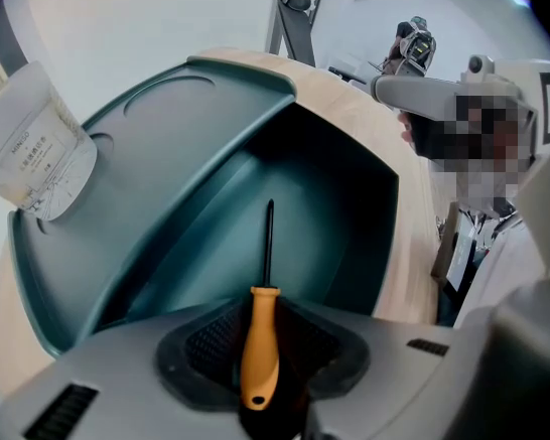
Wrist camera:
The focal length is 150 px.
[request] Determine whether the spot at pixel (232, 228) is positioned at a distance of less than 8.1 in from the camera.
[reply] Yes
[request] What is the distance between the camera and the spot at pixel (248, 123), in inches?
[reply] I'd say 3.5 in.
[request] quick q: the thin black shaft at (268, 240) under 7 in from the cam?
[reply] Yes
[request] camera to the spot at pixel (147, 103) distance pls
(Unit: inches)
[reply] It's roughly 3.2 in from the lens.
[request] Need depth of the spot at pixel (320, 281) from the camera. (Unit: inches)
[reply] The camera is 5.0 in from the spot at pixel (320, 281).
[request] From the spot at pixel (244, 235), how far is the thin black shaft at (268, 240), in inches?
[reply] 0.8 in
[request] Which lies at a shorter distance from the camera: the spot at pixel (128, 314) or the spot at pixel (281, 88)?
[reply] The spot at pixel (128, 314), by the look of it.
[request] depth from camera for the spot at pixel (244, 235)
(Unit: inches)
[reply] About 4.9 in from the camera.
